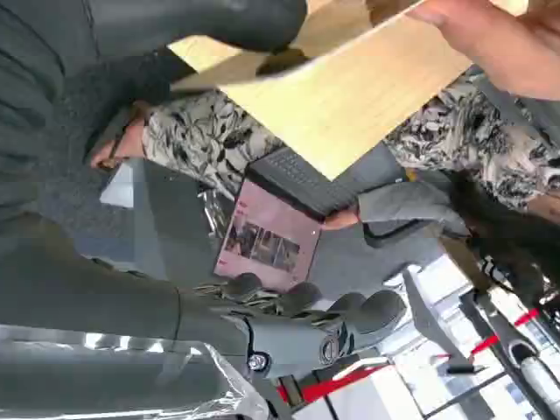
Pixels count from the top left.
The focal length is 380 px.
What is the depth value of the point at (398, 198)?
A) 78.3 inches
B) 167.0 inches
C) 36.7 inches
C)
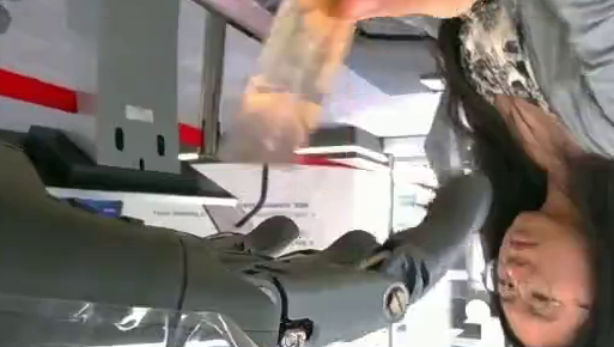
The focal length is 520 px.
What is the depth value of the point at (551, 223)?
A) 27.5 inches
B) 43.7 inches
A)
